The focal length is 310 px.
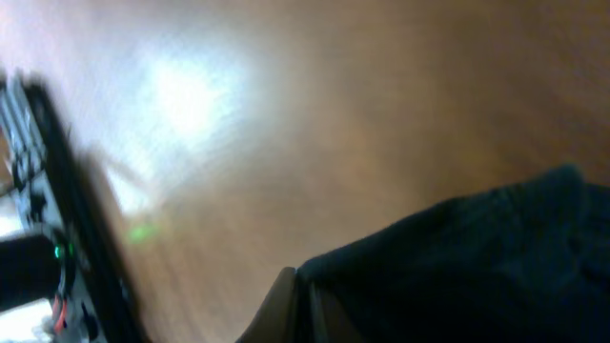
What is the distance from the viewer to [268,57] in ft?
0.67

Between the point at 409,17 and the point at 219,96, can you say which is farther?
the point at 219,96

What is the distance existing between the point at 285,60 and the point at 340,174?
0.08 m

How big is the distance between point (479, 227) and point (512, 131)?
48 millimetres

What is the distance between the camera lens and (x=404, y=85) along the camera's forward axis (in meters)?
0.17

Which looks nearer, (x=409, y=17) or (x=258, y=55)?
(x=409, y=17)

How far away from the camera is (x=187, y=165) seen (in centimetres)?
24.2

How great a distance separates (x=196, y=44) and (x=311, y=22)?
0.10 m

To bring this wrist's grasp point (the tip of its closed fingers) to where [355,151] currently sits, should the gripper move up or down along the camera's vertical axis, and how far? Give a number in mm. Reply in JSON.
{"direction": "up", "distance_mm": 46}

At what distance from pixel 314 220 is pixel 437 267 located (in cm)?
7.4

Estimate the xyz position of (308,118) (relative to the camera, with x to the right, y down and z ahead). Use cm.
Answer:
(0.4, -3.2, 19.2)

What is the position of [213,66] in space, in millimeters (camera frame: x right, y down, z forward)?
(-64, -76, 225)

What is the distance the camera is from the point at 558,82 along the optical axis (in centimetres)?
13.6

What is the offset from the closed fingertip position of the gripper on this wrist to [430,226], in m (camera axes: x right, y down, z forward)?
(0.066, -0.006, 0.065)

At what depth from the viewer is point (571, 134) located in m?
0.13

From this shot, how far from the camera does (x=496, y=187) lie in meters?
0.15

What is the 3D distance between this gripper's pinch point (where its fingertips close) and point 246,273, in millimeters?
137

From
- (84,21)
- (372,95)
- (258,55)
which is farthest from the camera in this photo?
(84,21)

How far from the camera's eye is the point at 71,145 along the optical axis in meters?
0.32

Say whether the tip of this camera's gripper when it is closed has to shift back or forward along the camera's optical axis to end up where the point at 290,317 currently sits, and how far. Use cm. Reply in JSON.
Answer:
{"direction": "back", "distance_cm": 3.0}

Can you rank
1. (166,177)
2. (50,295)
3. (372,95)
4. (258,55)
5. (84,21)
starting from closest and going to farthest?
(372,95) < (258,55) < (166,177) < (50,295) < (84,21)

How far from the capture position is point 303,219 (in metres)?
0.20

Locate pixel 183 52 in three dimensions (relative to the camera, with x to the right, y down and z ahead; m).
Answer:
(-0.092, -0.091, 0.238)

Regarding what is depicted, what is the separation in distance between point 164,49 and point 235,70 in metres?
0.08

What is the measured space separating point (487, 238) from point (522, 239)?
1.4 centimetres

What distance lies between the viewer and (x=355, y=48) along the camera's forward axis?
17.6cm
